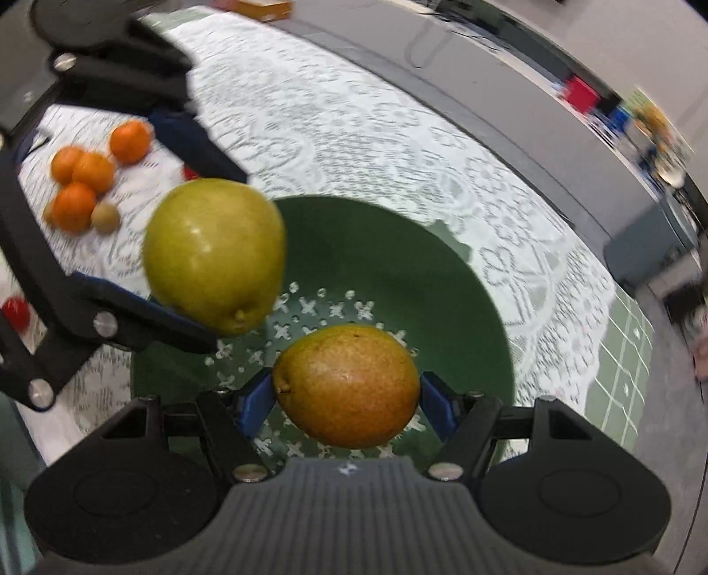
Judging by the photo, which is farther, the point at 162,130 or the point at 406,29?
the point at 406,29

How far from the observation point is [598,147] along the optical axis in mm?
988

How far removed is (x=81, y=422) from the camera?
16.2 cm

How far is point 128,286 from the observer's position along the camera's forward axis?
217 millimetres

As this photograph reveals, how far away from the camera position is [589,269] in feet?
1.18

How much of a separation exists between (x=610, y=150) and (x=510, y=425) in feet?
4.75

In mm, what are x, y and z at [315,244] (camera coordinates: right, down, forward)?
(-25, -28, 214)

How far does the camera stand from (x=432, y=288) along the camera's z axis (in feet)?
0.69

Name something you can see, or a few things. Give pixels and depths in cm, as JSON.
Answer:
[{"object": "browner pear", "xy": [346, 385], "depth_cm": 11.3}, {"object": "green bowl", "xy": [443, 274], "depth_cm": 20.1}]

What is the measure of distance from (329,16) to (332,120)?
160.4 cm

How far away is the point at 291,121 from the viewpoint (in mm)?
343

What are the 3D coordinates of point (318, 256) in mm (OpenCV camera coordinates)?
(-24, -21, 222)

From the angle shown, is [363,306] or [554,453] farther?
[363,306]

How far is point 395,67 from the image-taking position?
1340mm

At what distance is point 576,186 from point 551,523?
1546mm

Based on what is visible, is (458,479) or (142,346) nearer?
(458,479)

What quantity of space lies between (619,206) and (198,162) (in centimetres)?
155.0

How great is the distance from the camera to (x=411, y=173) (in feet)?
1.13
